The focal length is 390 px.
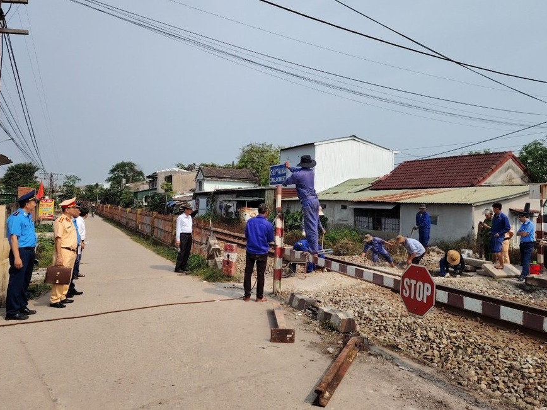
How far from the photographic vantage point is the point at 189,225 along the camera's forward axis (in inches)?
393

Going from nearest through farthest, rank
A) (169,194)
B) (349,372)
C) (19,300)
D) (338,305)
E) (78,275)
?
(349,372) < (19,300) < (338,305) < (78,275) < (169,194)

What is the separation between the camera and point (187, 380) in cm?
380

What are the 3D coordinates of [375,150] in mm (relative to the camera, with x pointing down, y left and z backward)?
(-4940, -9238, -35453)

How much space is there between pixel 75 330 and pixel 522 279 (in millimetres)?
10405

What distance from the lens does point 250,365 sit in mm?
4195

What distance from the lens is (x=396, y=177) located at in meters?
26.6

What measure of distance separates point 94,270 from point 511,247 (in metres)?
15.4

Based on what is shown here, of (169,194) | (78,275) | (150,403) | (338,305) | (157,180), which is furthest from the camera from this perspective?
(157,180)

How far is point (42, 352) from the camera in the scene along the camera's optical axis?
14.6ft

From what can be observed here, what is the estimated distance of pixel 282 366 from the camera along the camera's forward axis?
13.9 ft

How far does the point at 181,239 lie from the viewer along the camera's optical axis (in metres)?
10.0

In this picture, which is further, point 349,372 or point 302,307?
point 302,307

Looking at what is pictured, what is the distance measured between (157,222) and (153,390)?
1450 centimetres

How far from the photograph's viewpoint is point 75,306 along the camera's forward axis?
6.56 metres

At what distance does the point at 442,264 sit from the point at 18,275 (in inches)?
386

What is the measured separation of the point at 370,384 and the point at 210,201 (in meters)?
32.6

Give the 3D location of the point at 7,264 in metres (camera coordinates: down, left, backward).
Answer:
(0.98, 4.37, -6.55)

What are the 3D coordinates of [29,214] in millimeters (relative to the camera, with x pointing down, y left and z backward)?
(143, 3674, -5998)

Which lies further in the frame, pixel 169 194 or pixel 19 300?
pixel 169 194

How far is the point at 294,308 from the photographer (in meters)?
6.66

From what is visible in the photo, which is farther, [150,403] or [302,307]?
[302,307]

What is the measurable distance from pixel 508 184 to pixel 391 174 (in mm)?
7107
